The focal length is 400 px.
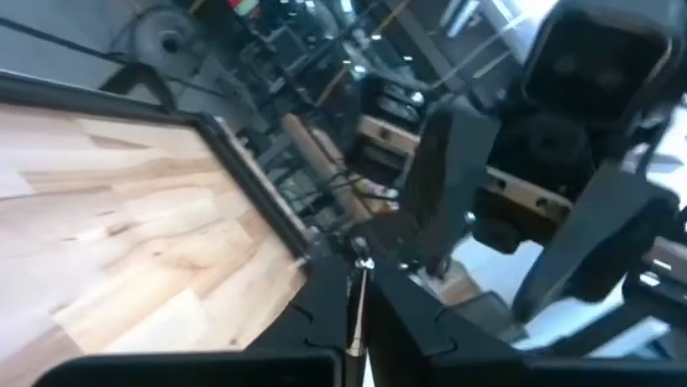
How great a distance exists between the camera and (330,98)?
4.266 metres

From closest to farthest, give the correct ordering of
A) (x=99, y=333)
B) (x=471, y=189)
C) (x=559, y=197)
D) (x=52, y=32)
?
(x=471, y=189) → (x=559, y=197) → (x=99, y=333) → (x=52, y=32)

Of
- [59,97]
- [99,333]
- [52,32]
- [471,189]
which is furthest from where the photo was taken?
[52,32]

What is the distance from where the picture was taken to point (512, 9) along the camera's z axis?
3.628 m

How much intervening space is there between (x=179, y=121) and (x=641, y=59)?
2.023ft

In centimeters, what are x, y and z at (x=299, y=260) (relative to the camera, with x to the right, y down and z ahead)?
(-8.0, 12.1, 72.0)

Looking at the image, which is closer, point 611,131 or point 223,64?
point 611,131

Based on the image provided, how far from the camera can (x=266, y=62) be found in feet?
13.600

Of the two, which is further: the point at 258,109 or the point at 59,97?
the point at 258,109

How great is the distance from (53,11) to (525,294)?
3107mm

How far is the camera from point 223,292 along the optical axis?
447 mm

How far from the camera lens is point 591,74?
177mm

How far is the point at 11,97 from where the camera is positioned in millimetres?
347

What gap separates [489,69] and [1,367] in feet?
15.580

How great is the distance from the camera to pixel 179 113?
64.4cm

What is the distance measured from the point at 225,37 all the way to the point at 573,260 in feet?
14.577

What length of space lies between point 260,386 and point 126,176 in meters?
0.462

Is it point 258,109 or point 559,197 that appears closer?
point 559,197

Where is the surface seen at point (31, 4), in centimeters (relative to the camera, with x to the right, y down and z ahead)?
(-176.0, -106.6, 219.4)

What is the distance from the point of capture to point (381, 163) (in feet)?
0.744

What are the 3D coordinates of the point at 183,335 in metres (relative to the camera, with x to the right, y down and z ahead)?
(-0.143, 0.127, 0.347)

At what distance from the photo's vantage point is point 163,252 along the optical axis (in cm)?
39.9

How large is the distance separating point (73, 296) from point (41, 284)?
0.075ft
